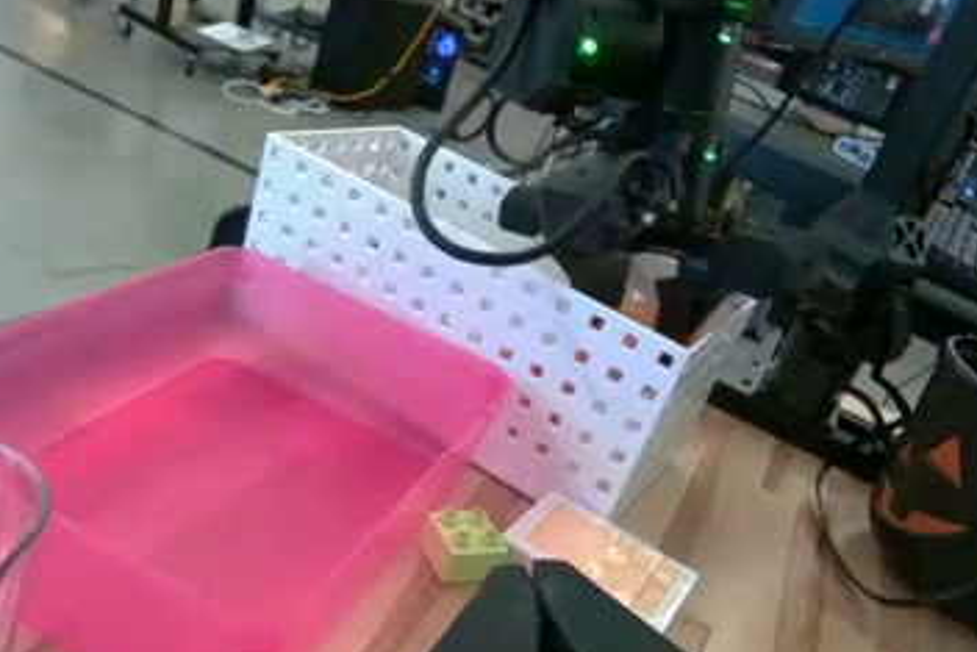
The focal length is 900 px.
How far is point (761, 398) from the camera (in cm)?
70.5
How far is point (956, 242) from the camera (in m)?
1.172
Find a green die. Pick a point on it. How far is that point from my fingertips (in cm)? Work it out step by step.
Where the fingertips would meet: at (532, 598), depth ≈ 11.0 cm
Green die: at (462, 542), depth ≈ 43.1 cm
Forward = object depth − fingertip depth = 43.1 − 11.0 = 32.1 cm
Right of the fingertips ≈ -0.4 cm
Down from the fingertips ≈ 2.9 cm
Straight-line distance = √(forward² + right² + down²) = √(32.1² + (-0.4)² + 2.9²) = 32.2 cm
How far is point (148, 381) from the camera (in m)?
0.490
